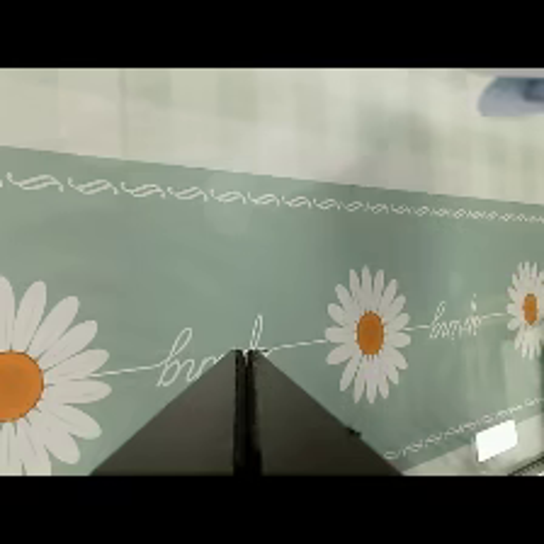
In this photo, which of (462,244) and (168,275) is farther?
(462,244)

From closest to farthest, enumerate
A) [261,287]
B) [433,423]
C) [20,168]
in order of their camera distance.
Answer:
[20,168], [261,287], [433,423]

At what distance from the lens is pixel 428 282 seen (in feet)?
1.886

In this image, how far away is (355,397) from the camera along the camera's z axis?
49.6 cm

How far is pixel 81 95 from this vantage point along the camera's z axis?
352 mm

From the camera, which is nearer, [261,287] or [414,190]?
[261,287]

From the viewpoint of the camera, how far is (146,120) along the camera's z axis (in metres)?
0.380

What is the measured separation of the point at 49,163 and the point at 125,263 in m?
0.074

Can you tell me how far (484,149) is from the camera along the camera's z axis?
0.658 meters

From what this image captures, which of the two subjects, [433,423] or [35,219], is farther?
[433,423]

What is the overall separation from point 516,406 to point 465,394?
111mm

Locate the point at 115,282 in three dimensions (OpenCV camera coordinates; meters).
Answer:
(-0.085, 0.001, 0.360)

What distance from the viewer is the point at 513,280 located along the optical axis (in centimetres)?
68.5

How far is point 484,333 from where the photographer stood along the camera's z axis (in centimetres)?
63.7

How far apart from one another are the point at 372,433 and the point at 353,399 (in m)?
0.041

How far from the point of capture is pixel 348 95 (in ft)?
1.673

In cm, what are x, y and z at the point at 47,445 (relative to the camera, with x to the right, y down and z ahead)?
(-11.5, 9.2, 32.7)

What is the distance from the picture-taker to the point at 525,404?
68.8 centimetres

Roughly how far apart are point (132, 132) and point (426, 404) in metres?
0.375

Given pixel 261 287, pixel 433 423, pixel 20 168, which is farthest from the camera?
pixel 433 423

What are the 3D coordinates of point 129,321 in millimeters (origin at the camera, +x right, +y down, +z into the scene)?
(-77, 25, 365)

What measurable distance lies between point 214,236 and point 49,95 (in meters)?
0.139

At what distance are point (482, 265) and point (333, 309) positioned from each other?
245 millimetres
